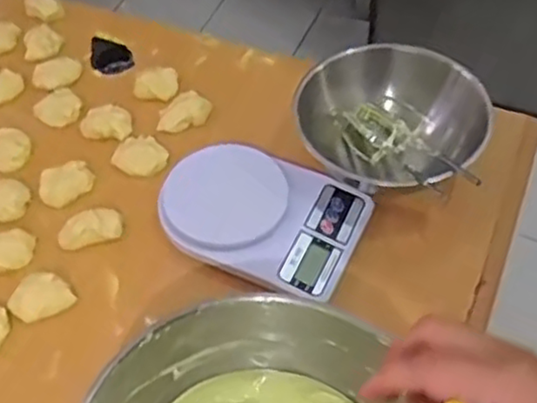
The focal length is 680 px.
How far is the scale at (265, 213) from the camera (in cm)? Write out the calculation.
Endpoints: (164, 180), (352, 255)
Real size ≈ 19.7 cm
Size in the image = √((352 − 164)² + (255 − 180)²) = 202 px
Depth = focal length × real size ÷ size in the image = 680 × 19.7 ÷ 202 = 66.3 cm
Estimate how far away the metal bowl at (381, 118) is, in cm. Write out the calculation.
Endpoints: (295, 118), (492, 118)
Real size ≈ 20.4 cm
Size in the image = 492 − 295 = 197 px
Depth = focal length × real size ÷ size in the image = 680 × 20.4 ÷ 197 = 70.4 cm
